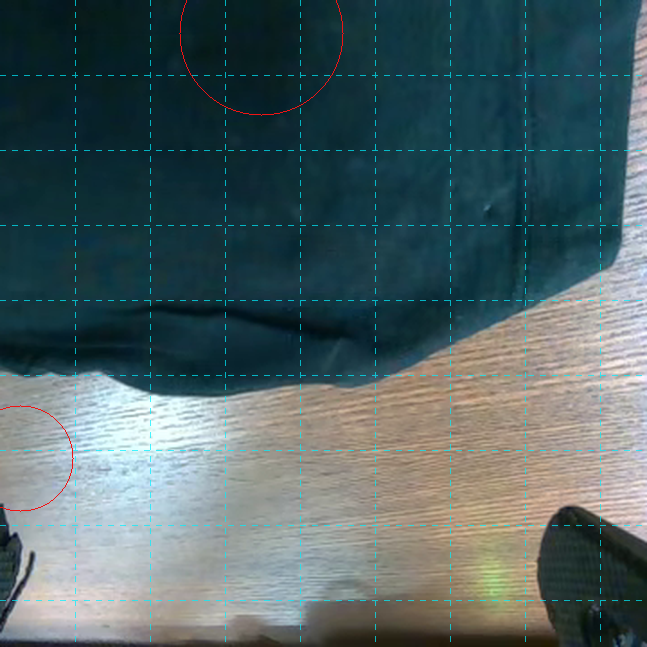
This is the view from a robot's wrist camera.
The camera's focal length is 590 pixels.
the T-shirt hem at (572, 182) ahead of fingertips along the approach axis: 7.0 centimetres.
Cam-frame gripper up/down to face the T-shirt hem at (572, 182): Up.
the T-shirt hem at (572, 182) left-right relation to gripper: Right.
